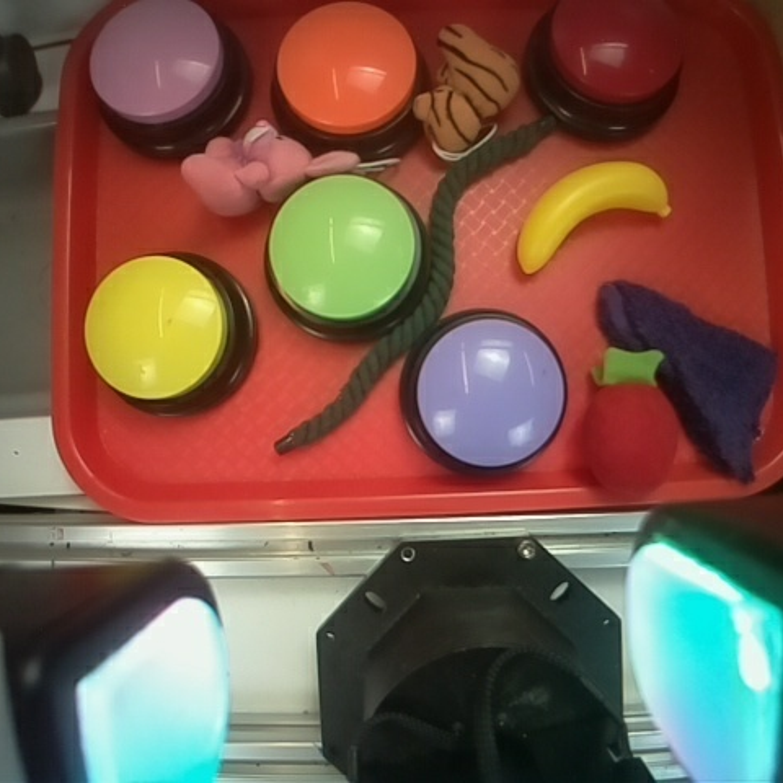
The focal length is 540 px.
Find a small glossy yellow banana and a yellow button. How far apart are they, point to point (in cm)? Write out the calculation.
Small glossy yellow banana: at (594, 188), depth ≈ 26.8 cm
Yellow button: at (155, 318), depth ≈ 25.5 cm
Difference in the image plane ≈ 22.6 cm
Depth difference = 26.8 - 25.5 = 1.3 cm
Straight-line distance = √(difference in the image plane² + depth difference²) = √(22.6² + 1.3²) = 22.6 cm
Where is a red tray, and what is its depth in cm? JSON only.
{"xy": [729, 252], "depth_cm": 29.1}
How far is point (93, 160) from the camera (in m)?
0.286
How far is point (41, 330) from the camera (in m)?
0.285
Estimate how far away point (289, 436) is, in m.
0.280
